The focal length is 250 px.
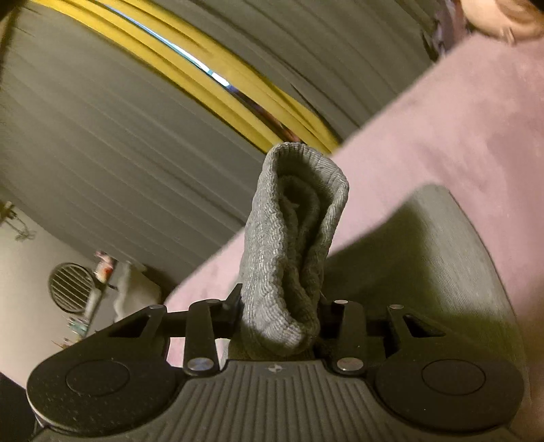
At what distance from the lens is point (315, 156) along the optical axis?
134 millimetres

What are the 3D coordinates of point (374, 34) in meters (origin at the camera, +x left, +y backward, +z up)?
(-0.427, -0.831, 0.875)

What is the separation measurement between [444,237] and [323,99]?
104.8cm

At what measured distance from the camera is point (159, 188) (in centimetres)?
127.3

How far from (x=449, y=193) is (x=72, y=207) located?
191.0 cm

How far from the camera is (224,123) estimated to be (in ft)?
3.671

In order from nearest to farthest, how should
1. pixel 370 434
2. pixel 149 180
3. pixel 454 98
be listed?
pixel 370 434
pixel 454 98
pixel 149 180

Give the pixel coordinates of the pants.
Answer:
(292, 244)

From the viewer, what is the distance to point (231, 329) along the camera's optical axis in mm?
96

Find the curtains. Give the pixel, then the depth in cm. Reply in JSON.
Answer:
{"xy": [119, 129], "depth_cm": 105.0}

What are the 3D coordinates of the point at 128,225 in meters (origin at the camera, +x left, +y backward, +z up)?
(0.944, -1.390, 0.020)

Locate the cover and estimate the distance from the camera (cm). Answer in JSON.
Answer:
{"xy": [476, 112], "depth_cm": 25.8}

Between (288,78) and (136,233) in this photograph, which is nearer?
(288,78)

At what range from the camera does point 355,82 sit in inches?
39.02

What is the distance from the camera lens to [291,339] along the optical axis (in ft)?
0.276

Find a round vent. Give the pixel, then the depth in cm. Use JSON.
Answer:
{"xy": [71, 287], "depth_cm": 125.0}

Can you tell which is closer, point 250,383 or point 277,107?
point 250,383

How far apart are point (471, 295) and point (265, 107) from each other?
3.676 feet

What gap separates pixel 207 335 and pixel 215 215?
4.560 ft

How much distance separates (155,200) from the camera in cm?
131.4

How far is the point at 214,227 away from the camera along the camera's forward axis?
1460mm
